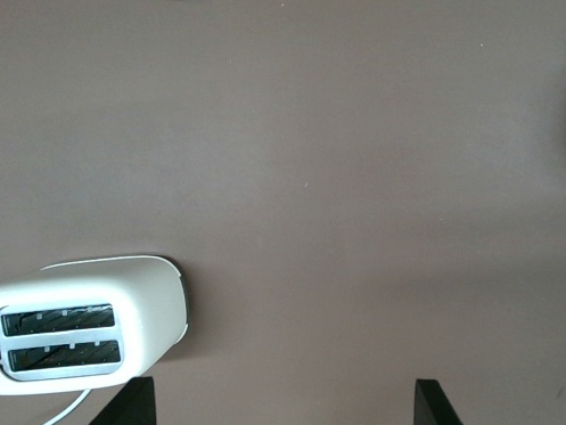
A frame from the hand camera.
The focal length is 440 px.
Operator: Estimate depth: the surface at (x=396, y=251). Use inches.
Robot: Approximately 24.6 inches.
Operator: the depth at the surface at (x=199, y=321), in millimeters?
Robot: Depth: 652 millimeters.
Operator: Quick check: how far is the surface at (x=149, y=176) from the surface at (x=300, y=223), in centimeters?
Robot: Best guess: 22.6 centimeters.
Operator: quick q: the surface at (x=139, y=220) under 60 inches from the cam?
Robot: Yes.
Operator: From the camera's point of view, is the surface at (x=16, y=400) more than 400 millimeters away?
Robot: Yes.
